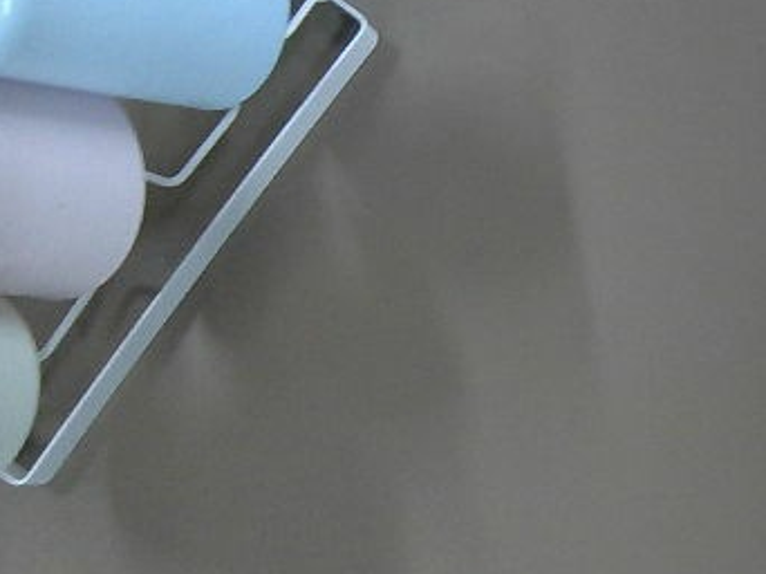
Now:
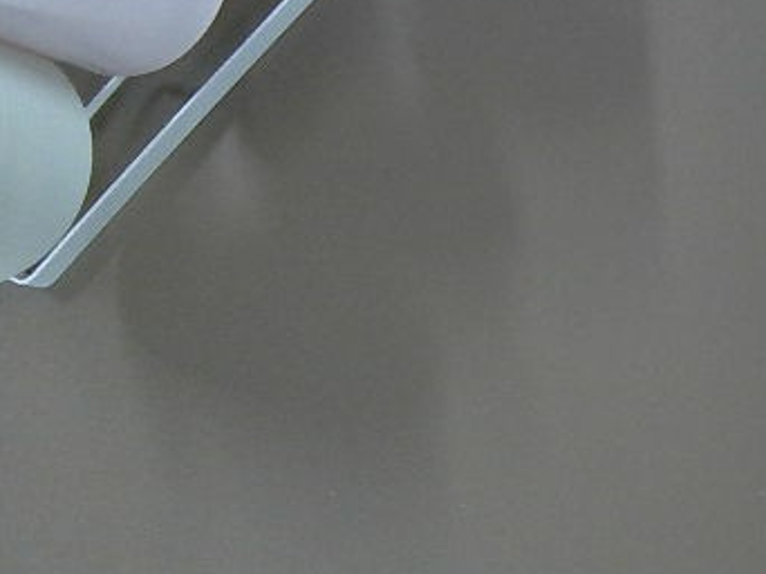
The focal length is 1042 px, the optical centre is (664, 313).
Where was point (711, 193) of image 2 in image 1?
[643, 331]
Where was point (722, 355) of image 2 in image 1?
[668, 489]
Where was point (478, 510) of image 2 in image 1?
out of view
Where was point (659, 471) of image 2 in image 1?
out of view
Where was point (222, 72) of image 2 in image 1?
[182, 271]
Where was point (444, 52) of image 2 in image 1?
[383, 227]
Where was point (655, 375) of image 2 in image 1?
[604, 516]
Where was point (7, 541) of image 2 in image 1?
out of view
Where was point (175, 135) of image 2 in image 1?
[145, 333]
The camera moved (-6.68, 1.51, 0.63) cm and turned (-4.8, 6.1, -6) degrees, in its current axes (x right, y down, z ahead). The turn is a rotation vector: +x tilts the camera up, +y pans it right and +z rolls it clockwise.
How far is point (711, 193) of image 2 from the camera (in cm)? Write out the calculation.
Match in image 1: (643, 331)
Lens distortion: small
With the camera's turn undone = (643, 331) rotated by (4.8, -6.1, 6) degrees = (534, 235)
Shift in x = 534 - 711 = -177 px
Pixels from centre = 534 - 664 = -130 px
Depth = (focal length * move right - pixels from centre * move ahead) / shift = (1042 * (-6.68) - (-130) * 0.63) / (-177) = (-6960.56 - (-81.9)) / (-177) = -6878.66 / (-177) = 38.9 cm
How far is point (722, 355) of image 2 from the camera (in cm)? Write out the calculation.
Match in image 1: (668, 489)
Lens distortion: small
With the camera's turn undone = (668, 489) rotated by (4.8, -6.1, 6) degrees = (544, 395)
Shift in x = 544 - 722 = -178 px
Pixels from centre = 544 - 664 = -120 px
Depth = (focal length * move right - pixels from centre * move ahead) / shift = (1042 * (-6.68) - (-120) * 0.63) / (-178) = (-6960.56 - (-75.6)) / (-178) = -6884.96 / (-178) = 38.7 cm
